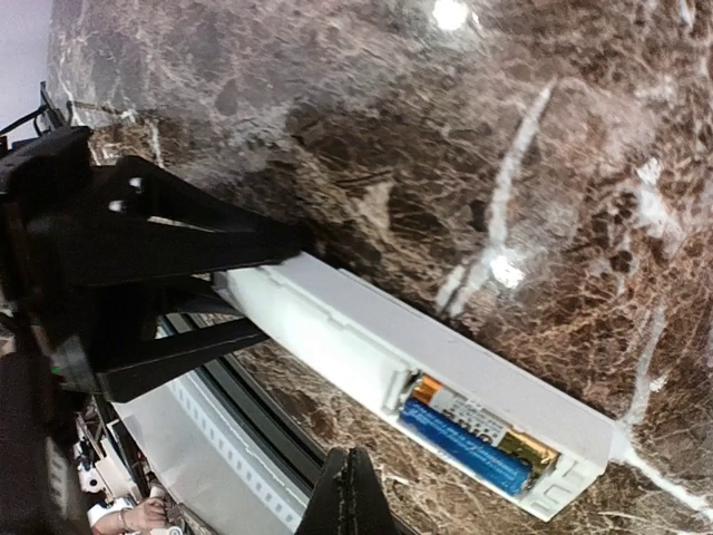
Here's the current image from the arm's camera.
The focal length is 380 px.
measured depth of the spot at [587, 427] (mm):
81
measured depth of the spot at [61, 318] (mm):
95
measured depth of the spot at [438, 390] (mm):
94
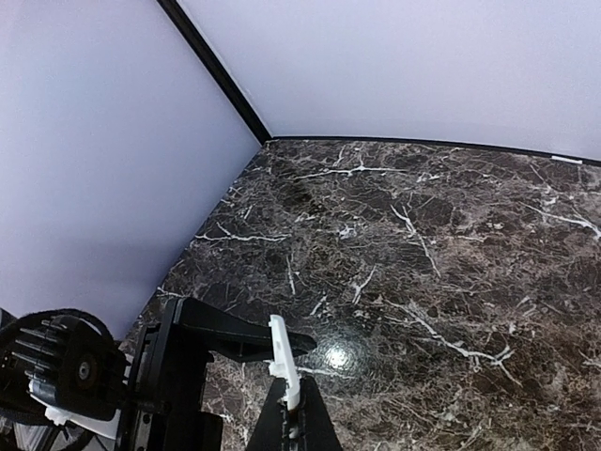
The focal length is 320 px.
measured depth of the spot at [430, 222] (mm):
495
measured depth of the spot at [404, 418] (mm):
336
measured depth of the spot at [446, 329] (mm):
382
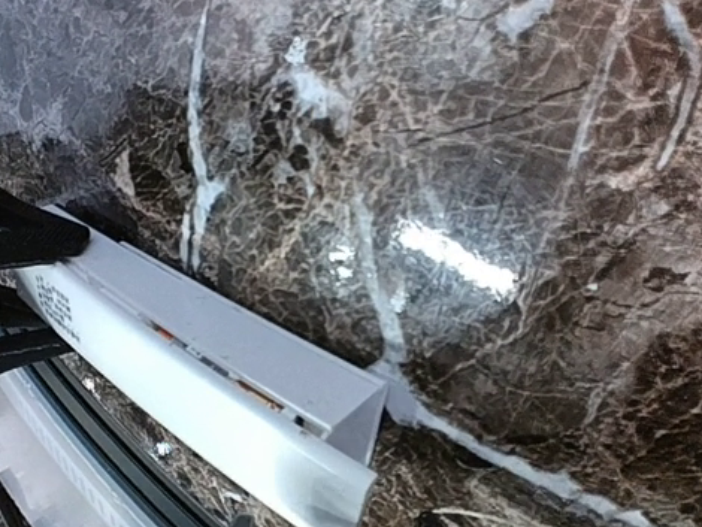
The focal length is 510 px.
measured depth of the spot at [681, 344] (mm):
73
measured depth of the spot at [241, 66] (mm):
109
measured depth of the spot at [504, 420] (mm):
97
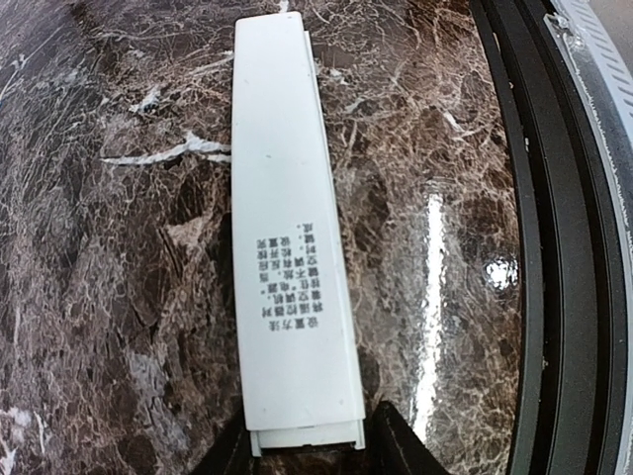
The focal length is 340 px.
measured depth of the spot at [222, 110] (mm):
139
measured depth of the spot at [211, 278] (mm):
114
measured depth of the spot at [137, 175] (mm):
131
